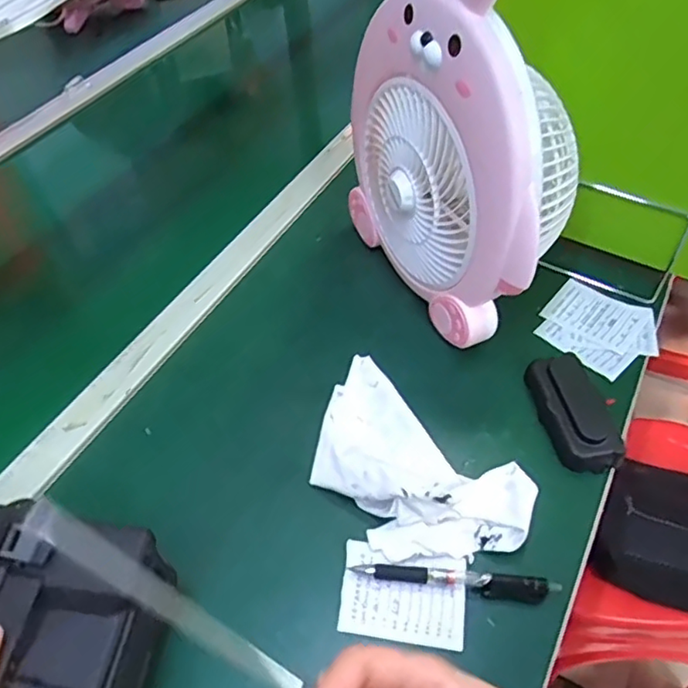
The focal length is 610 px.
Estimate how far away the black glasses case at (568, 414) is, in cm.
52.7
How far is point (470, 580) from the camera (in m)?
0.434
